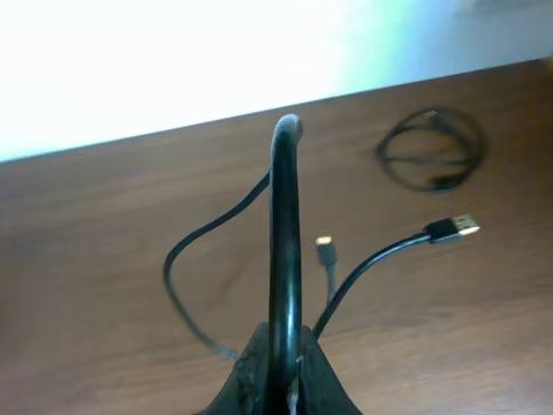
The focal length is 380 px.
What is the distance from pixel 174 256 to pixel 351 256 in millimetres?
268

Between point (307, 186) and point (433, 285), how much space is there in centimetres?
24.5

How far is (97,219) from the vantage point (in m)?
0.616

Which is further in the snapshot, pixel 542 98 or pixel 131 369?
pixel 542 98

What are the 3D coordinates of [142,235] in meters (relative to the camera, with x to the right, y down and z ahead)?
(-0.211, 0.044, 0.597)

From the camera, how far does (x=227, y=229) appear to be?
0.590m

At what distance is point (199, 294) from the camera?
545 mm

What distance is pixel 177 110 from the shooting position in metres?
0.652

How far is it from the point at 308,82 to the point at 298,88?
1.9cm

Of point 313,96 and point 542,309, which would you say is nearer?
point 542,309

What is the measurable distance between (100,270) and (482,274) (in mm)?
564

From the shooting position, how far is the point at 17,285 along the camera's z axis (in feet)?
1.878

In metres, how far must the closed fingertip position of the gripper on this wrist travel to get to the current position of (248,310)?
0.450

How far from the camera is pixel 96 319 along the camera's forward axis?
53.9cm

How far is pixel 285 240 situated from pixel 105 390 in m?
0.521

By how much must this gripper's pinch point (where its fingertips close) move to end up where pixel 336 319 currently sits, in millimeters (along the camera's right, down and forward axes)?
(81, 120, 419)

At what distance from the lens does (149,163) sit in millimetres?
661

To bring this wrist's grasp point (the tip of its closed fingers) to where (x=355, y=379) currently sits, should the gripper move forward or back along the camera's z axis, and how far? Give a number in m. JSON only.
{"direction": "forward", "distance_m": 0.382}

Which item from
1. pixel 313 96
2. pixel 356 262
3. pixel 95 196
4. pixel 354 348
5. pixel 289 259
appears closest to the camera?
pixel 289 259

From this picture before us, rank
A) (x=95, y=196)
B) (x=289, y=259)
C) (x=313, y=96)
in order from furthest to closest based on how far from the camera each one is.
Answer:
(x=313, y=96)
(x=95, y=196)
(x=289, y=259)

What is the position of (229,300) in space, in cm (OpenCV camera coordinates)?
(-6.6, 13.3, 53.8)

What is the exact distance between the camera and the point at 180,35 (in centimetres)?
53.2

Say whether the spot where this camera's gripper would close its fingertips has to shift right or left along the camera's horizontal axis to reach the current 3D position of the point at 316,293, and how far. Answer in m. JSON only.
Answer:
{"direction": "right", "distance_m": 0.054}

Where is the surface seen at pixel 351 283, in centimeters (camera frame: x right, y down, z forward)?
(10.7, 10.7, 52.7)

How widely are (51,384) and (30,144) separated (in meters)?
0.399

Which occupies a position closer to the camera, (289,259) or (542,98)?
(289,259)

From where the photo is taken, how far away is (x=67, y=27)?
1.615 feet
